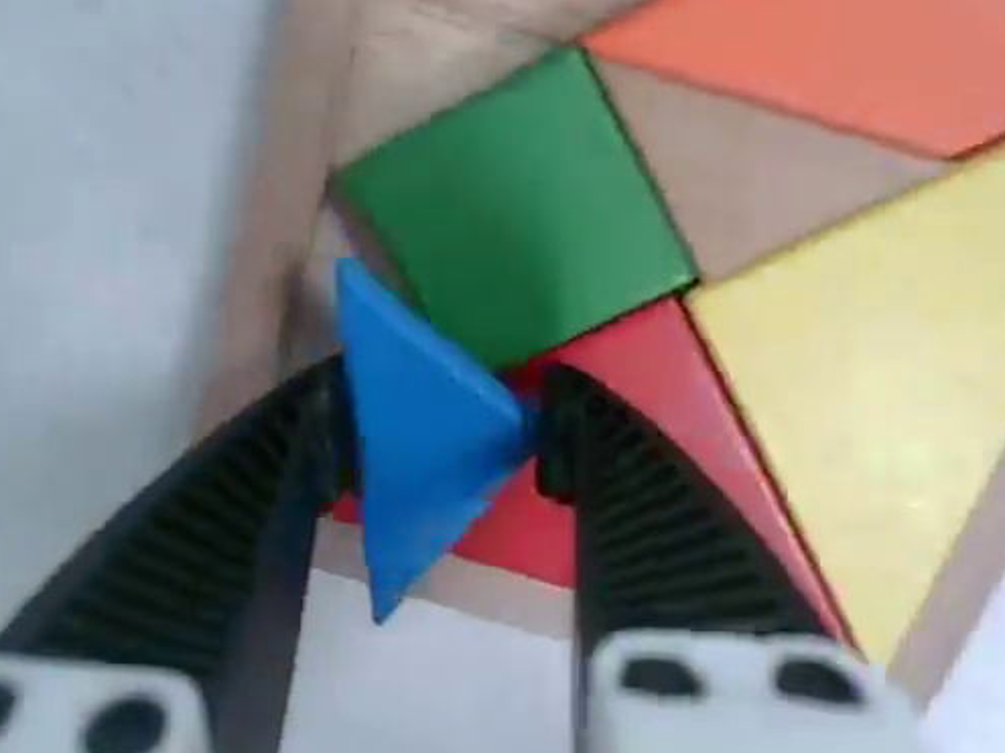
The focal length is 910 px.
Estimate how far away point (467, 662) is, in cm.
15.1
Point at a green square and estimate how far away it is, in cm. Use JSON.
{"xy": [522, 203], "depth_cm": 11.8}
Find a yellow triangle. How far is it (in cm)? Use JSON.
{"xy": [898, 376], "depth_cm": 12.1}
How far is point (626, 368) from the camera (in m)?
0.124
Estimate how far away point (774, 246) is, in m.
0.117
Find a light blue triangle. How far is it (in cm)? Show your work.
Location: (415, 437)
Opposite edges: (357, 441), (530, 419)
Apparent size = √((530 − 357)² + (441 − 419)²) = 174 px
Actual size ≈ 2.3 cm
Distance = focal length × actual size / apparent size = 910 × 2.3 / 174 = 12.0 cm
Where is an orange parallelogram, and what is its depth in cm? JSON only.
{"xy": [837, 1], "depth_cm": 10.8}
